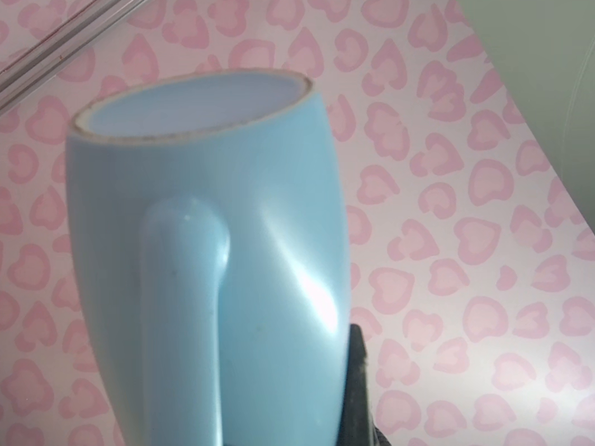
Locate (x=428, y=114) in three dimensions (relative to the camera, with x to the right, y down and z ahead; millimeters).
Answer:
(189, -152, 678)

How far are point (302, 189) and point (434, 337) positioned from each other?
0.639m

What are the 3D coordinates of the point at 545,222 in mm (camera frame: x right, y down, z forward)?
(371, 6, 713)

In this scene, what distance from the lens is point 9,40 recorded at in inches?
18.14

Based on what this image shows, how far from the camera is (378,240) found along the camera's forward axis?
652mm

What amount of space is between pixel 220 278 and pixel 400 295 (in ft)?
2.019

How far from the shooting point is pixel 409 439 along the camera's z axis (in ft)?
2.112

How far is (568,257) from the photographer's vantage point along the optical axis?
28.23 inches

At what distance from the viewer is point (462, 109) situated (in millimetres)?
690

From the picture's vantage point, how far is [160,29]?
0.579 metres

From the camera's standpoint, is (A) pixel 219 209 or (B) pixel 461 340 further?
(B) pixel 461 340

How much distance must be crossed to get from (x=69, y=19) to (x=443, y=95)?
0.581 m

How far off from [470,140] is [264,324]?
26.57 inches

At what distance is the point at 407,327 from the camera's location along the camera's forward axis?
655 millimetres

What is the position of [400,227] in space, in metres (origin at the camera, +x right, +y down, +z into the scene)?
(0.152, 0.011, 0.661)

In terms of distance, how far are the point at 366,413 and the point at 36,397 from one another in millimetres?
612

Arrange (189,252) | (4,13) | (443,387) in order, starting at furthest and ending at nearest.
(443,387), (4,13), (189,252)

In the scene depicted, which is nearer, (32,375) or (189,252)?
(189,252)

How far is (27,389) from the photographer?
50.0 centimetres

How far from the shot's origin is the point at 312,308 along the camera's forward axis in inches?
3.70

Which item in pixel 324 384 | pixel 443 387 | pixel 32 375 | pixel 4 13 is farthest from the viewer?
pixel 443 387

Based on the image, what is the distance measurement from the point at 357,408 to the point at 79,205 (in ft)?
0.341

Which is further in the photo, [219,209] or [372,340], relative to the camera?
[372,340]
